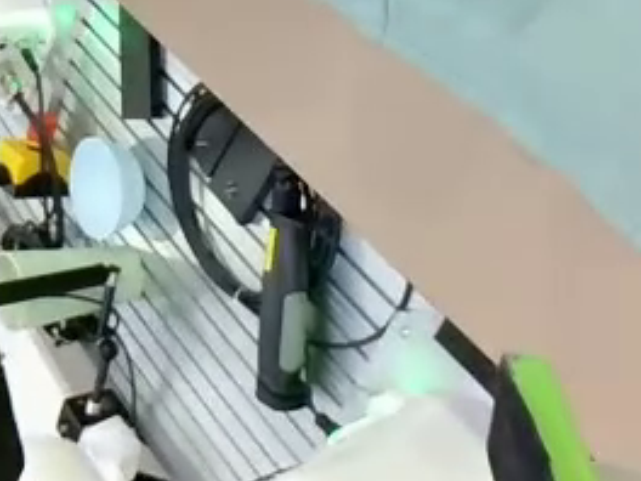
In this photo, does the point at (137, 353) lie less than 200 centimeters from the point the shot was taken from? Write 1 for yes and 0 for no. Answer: 1
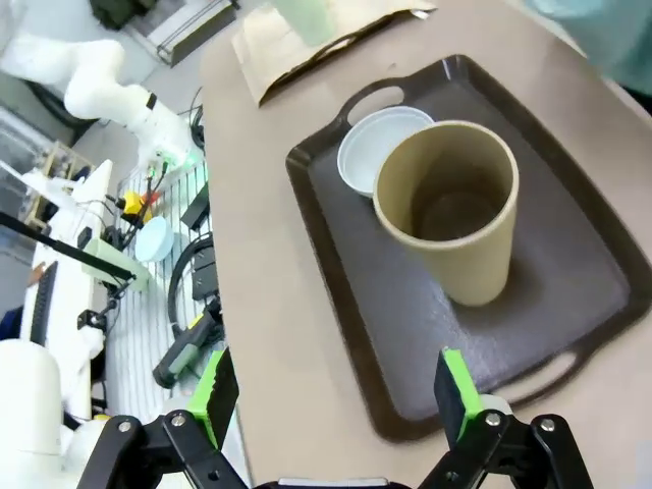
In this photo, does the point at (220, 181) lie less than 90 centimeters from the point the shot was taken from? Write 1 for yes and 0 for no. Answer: 1
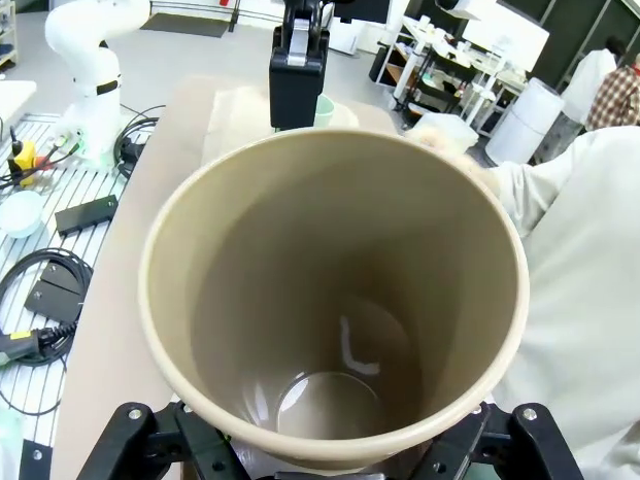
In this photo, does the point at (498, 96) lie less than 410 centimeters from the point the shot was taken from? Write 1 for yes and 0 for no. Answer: 1
